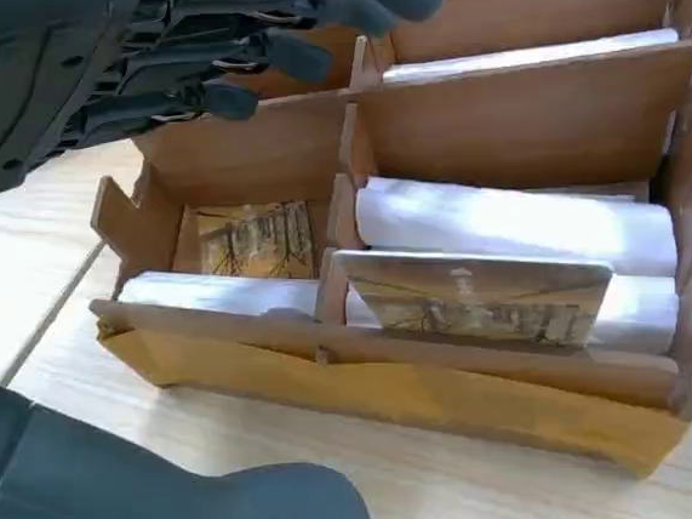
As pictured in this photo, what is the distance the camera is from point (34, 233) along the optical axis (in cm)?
35.0

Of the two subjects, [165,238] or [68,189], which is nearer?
[165,238]

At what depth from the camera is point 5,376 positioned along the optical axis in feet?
0.89

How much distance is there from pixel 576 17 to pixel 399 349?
4.97 inches

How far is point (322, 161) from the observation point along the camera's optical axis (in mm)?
202

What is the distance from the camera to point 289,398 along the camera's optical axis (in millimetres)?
210

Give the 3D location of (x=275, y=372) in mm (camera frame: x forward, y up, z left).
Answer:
(192, -42, 26)

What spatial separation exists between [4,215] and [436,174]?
338 millimetres

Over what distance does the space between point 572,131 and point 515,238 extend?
40 millimetres

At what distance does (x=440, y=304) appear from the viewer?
0.433ft

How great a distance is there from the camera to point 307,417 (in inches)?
8.40

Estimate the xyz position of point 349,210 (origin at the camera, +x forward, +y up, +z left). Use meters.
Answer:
(0.176, 0.016, -0.001)

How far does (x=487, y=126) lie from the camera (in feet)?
0.57

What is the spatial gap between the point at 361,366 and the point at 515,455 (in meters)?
0.07

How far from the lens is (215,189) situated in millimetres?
228

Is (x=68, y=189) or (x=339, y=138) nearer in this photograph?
(x=339, y=138)

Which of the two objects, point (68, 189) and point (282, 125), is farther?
point (68, 189)
